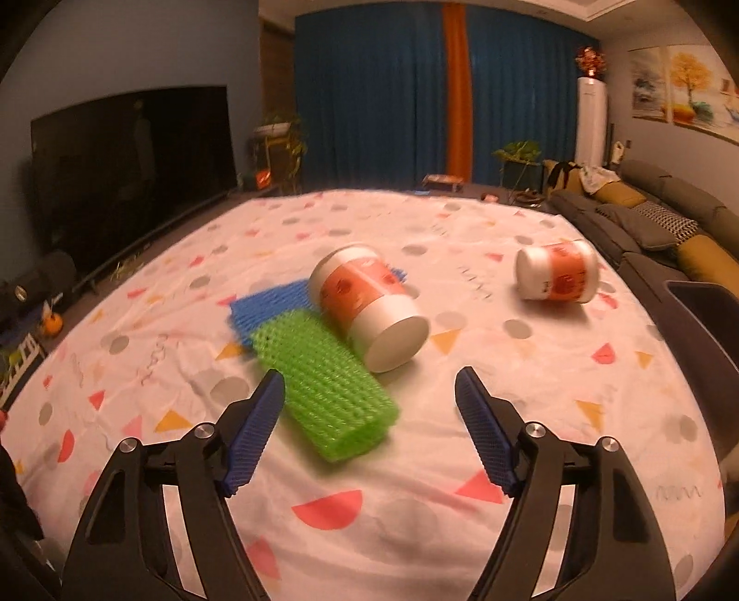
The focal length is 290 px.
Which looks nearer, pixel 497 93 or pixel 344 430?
pixel 344 430

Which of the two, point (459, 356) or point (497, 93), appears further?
point (497, 93)

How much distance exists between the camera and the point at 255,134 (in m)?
1.96

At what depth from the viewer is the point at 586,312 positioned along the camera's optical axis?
25.1 cm

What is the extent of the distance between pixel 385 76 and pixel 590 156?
239.9cm

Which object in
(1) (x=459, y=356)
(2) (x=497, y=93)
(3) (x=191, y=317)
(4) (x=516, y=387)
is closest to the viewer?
(4) (x=516, y=387)

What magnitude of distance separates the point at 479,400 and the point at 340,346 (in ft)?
0.39

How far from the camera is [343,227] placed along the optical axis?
1.490ft

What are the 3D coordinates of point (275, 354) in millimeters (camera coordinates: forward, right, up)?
(188, -63, -35)

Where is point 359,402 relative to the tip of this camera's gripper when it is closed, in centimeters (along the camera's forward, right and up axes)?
(1.9, -0.6, -1.7)

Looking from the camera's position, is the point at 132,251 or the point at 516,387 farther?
the point at 132,251

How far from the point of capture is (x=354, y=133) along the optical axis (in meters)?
2.88

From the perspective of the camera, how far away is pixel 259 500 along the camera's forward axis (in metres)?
0.13

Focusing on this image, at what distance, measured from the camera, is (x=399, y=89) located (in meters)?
2.50

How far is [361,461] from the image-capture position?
0.15 meters

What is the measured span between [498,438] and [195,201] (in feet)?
6.47

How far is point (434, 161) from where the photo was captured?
2872 millimetres

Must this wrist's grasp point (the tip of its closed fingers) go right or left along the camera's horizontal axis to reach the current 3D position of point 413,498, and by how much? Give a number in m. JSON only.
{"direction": "right", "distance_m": 0.024}

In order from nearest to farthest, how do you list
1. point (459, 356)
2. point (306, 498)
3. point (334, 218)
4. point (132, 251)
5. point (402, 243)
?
point (306, 498)
point (459, 356)
point (402, 243)
point (334, 218)
point (132, 251)

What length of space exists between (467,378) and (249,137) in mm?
2715

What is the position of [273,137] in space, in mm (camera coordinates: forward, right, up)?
(1979, -774, 1366)

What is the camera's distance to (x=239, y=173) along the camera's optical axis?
79.83 inches

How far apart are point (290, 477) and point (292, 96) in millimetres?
3676

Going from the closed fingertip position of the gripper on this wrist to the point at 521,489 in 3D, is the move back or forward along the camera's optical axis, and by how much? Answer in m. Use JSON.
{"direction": "back", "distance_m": 0.077}

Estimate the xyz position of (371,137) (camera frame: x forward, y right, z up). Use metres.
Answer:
(2.877, 0.048, 1.887)

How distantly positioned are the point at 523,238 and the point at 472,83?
10.023 feet

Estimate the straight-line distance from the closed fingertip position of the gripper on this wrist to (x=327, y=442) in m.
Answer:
0.04
